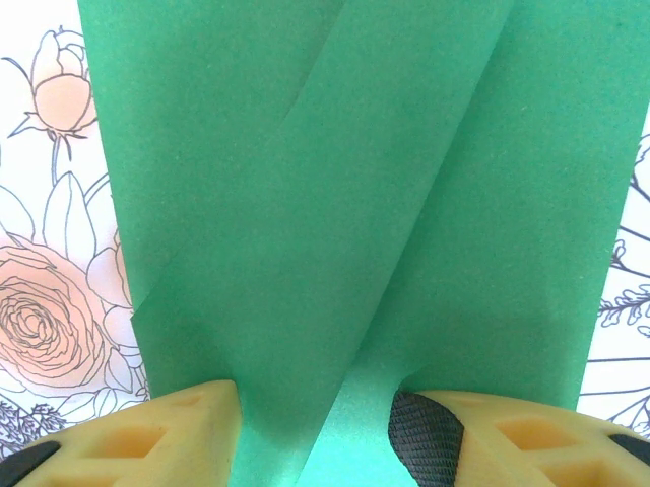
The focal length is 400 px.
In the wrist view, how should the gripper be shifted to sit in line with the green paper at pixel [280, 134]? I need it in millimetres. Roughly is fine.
left: 9 mm / up: 61 mm
